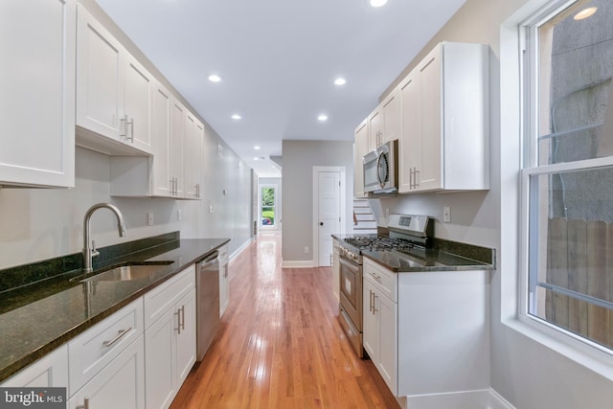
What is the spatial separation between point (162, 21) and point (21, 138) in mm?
1521

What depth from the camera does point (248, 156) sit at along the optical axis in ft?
24.4

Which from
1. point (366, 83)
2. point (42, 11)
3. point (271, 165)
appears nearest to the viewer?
point (42, 11)

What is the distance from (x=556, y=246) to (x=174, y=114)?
2.97 metres

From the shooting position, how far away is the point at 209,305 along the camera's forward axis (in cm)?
228

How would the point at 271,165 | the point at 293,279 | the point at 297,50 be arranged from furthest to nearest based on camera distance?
the point at 271,165 → the point at 293,279 → the point at 297,50

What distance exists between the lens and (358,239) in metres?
2.83

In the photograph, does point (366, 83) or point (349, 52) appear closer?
point (349, 52)

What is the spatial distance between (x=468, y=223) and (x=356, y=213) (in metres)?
4.45

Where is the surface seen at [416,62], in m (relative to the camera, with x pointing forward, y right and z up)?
(2.48, 1.03, 1.34)

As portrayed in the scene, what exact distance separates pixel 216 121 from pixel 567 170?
4.24 meters

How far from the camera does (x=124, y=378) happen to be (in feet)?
3.77

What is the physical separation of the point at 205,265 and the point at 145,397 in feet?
3.30

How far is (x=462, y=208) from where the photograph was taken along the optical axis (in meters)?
1.93

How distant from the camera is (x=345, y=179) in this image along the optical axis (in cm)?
561

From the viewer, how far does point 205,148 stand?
13.9 ft

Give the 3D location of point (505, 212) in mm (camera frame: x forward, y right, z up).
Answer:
(1587, 1197, -46)

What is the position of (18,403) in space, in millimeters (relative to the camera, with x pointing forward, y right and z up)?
(706, -771, -534)

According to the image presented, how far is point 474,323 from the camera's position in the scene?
1.66m

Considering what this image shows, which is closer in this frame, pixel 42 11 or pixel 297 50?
pixel 42 11

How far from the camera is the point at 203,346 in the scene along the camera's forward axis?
2129mm

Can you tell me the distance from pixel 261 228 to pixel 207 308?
9620 millimetres

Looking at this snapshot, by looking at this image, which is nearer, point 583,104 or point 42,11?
point 42,11
